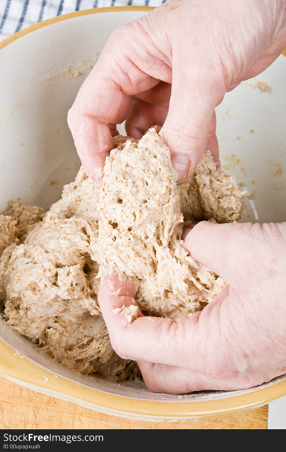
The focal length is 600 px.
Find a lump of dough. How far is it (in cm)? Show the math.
Location: (159, 225)
Opposite edges: (143, 136), (175, 317)
Size in pixels = √((175 − 143)² + (317 − 136)²) = 184 px
Physical size ≈ 11.5 cm
Distance from the camera = focal length × physical size ÷ size in pixels = 600 × 11.5 ÷ 184 = 37.5 cm
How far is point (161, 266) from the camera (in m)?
0.375
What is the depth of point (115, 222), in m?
0.382
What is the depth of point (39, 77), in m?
0.466
